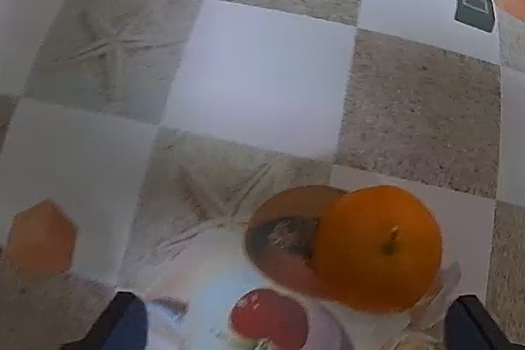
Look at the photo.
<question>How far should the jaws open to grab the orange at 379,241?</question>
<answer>3.9 centimeters</answer>
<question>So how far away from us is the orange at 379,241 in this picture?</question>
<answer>12.4 centimeters</answer>
